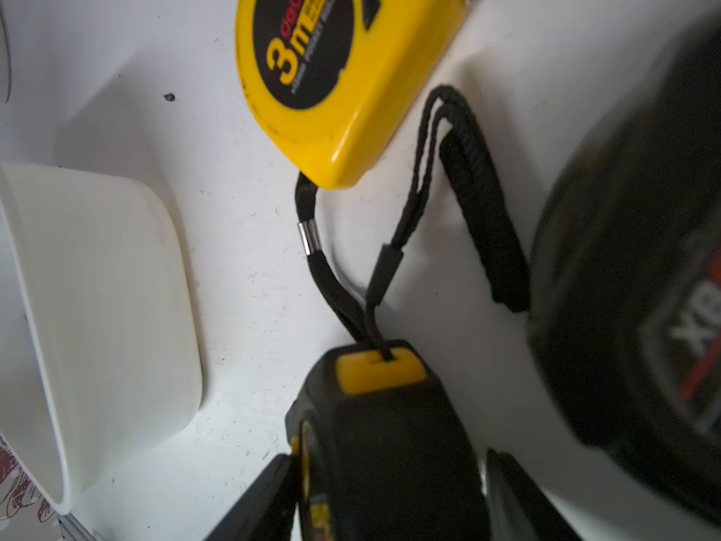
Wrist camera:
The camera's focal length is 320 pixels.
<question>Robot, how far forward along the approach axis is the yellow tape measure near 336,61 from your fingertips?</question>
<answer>Looks like 1.3 in.</answer>
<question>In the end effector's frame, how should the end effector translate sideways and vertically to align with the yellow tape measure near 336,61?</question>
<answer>It's 0.6 in to the left and 3.9 in up.</answer>
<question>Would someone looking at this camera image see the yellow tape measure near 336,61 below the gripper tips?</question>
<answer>No.</answer>
